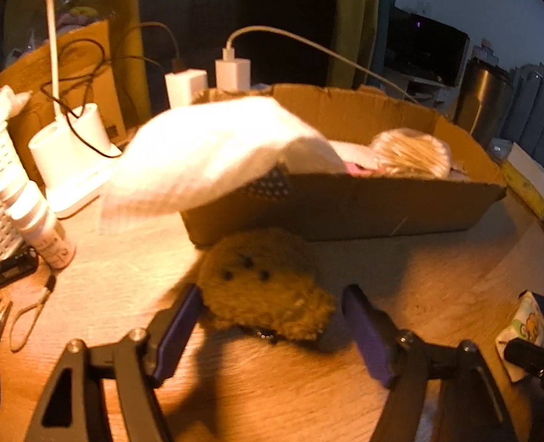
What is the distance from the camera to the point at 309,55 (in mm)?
705

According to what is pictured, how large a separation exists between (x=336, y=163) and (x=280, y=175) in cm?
2.9

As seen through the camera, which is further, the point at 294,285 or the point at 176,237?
the point at 176,237

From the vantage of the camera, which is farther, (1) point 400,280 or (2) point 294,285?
(1) point 400,280

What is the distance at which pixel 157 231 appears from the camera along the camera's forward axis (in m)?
0.163

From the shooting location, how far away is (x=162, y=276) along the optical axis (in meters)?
0.139

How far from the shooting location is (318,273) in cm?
12.2

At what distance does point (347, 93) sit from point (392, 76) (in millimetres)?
982

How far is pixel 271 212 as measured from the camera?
12.7 cm

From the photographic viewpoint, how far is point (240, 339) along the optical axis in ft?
0.381

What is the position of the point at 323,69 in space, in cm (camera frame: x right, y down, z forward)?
(20.6, -59.8, 77.7)

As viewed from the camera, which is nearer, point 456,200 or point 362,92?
point 456,200

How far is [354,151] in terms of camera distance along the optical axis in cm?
19.4

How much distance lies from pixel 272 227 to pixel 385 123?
17.7 cm

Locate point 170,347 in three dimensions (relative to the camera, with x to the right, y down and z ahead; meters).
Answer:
(-0.037, 0.045, 0.070)

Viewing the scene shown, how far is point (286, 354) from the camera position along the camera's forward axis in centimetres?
11.2

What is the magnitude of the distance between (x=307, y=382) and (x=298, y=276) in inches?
2.30

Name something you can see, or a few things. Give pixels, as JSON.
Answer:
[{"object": "pale wall", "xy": [502, 14]}, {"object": "ribbed grey headboard", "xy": [541, 114]}, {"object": "dark screen", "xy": [425, 52]}]
